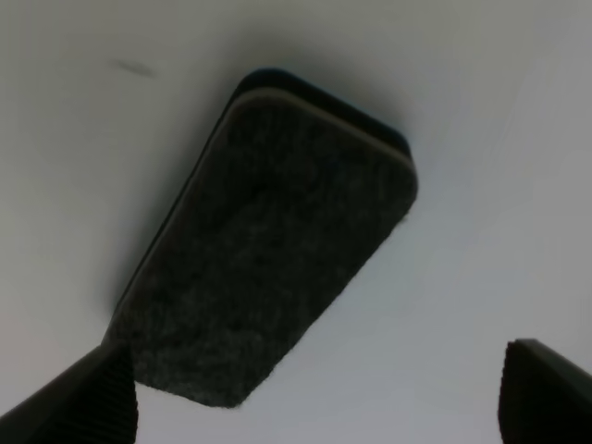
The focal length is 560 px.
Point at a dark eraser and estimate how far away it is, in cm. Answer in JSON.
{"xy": [299, 185], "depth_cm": 14.3}
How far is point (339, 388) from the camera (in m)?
0.213
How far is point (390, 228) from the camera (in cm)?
14.9
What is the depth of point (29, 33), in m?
0.142
